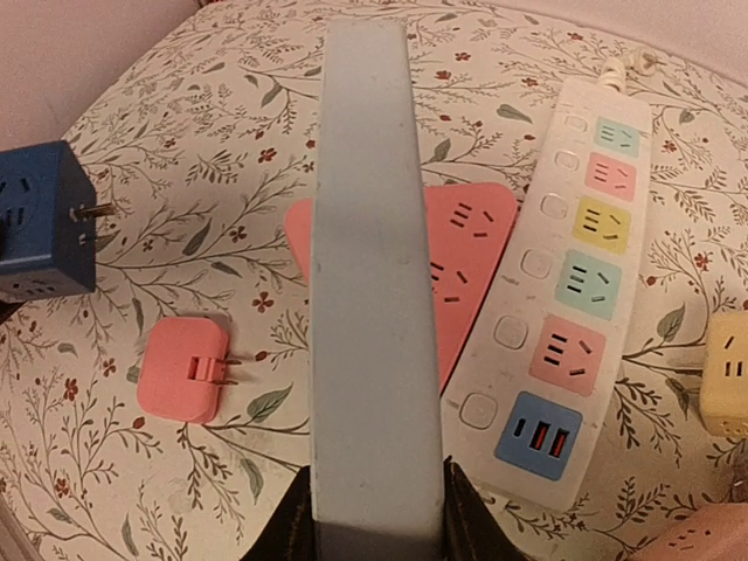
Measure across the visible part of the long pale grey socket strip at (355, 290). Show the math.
Physical span: about 2.5 cm
Edges: (310, 291), (430, 289)
Span in pixels = sqrt((430 - 310)^2 + (291 - 289)^2) = 120 px
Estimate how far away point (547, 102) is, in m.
0.300
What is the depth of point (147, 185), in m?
0.326
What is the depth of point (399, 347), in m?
0.079
